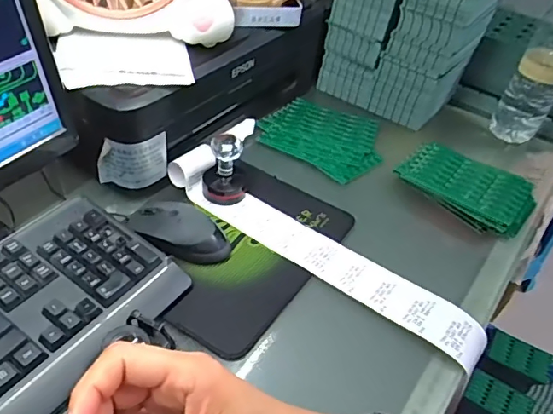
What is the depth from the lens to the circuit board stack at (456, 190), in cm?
61.1
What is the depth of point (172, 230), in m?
0.51
